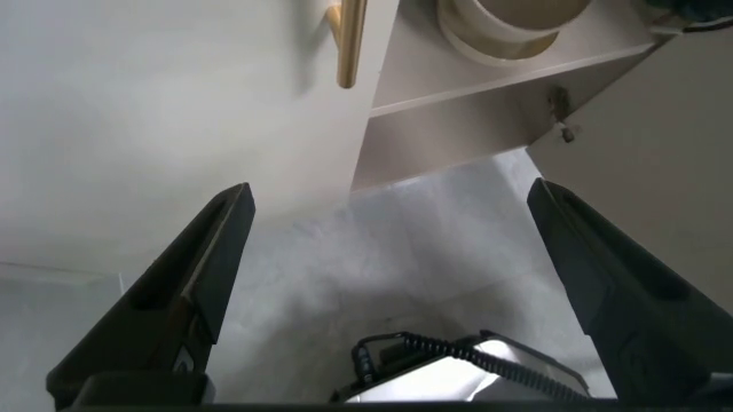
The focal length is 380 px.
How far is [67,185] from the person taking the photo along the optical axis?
10.64 inches

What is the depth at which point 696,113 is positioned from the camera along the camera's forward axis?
0.426 metres

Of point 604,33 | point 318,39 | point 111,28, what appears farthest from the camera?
point 604,33

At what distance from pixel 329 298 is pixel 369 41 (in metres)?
0.557

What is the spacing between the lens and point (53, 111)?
192 mm

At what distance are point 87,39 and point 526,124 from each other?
0.703m

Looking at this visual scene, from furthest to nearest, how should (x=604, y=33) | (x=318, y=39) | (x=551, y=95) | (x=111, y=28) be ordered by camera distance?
(x=551, y=95), (x=604, y=33), (x=318, y=39), (x=111, y=28)

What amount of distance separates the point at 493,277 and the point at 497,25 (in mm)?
537

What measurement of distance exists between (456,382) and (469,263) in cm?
32.1

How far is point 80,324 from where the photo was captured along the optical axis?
1.756 ft

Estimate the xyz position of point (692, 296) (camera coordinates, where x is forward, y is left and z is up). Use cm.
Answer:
(7.4, -6.6, -1.7)

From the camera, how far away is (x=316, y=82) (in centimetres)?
25.2

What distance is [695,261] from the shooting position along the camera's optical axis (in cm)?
49.7

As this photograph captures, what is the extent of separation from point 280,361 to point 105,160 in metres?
0.525

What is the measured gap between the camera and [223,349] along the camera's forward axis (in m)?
0.667

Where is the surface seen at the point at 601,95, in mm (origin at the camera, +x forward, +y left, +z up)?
(529, -338, 166)

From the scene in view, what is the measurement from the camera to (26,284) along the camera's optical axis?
45.9cm

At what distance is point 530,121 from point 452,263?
0.312m

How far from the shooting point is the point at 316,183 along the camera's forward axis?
486 mm

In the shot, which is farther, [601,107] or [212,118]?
[601,107]

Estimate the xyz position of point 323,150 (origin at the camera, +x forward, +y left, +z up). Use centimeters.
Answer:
(37.6, 4.3, 6.1)

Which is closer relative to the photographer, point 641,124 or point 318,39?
point 318,39

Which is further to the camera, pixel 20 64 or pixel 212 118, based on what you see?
pixel 212 118
